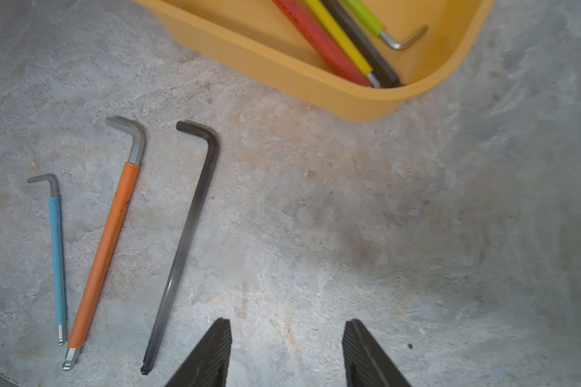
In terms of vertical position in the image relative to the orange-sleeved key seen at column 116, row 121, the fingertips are further down.
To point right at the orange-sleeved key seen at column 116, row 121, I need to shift 0.163 m left and 0.049 m up.
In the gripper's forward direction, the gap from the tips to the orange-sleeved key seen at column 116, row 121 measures 0.159 m.
